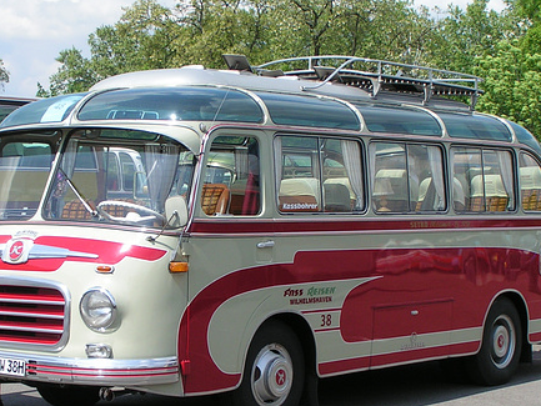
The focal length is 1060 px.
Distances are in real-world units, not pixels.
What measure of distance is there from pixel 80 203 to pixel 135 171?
1.62 ft

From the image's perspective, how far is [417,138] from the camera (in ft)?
35.2

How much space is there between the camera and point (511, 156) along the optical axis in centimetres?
1218

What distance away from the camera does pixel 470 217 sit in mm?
11204

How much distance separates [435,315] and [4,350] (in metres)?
4.47

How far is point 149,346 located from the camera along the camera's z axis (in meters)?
7.65

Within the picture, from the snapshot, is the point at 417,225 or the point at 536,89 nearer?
the point at 417,225

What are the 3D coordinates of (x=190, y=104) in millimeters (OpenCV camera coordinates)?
(-630, -777, 8383)

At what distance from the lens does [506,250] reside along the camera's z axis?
11.7m

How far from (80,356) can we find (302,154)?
276cm

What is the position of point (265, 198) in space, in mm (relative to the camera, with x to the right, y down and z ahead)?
(-41, -41, 8743)

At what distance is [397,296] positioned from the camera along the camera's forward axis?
1007 centimetres

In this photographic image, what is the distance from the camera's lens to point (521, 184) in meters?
12.2

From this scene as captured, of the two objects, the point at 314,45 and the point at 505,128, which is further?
the point at 314,45

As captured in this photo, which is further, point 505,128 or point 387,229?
point 505,128

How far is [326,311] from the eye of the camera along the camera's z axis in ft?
30.2

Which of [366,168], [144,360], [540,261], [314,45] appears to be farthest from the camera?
[314,45]

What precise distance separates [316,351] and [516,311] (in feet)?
12.3

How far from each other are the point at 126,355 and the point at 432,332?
398 centimetres

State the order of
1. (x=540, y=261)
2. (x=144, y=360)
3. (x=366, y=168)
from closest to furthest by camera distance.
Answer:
(x=144, y=360)
(x=366, y=168)
(x=540, y=261)

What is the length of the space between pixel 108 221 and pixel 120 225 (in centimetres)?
12

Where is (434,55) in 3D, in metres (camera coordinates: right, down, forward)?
(8.94, -8.05, 58.75)

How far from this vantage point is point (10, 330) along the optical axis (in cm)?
794
